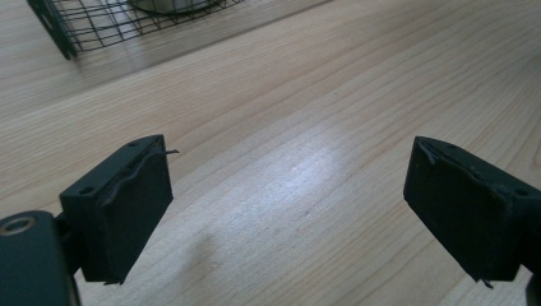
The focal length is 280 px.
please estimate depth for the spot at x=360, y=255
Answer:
13.1 centimeters, roughly.
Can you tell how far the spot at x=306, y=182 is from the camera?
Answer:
Somewhere near 14.9 centimeters.
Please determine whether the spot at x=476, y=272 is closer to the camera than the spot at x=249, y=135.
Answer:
Yes
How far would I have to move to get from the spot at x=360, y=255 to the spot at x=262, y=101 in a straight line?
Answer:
Somewhere around 10.5 centimeters.
